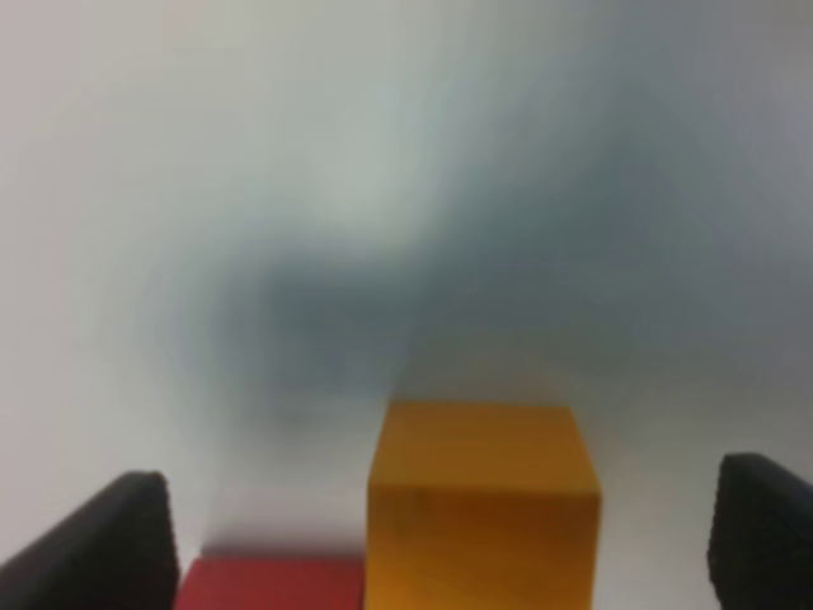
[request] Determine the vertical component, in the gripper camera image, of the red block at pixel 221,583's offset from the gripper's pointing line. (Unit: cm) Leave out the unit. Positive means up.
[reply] -4.3
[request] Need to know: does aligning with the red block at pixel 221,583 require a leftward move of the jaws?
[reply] yes
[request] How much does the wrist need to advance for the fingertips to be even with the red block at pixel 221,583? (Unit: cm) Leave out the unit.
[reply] 3.1
